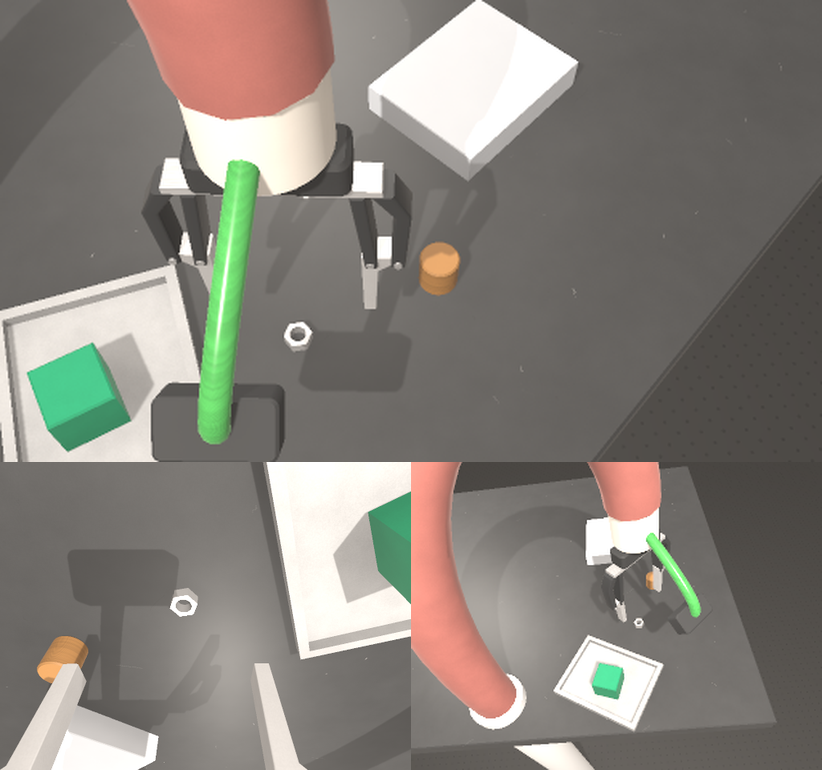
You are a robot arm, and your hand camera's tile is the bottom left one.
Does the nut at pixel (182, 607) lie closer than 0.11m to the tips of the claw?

yes

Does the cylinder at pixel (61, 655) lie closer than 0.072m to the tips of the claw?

no

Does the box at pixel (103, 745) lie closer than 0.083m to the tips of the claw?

no

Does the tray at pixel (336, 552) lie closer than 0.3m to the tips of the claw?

yes

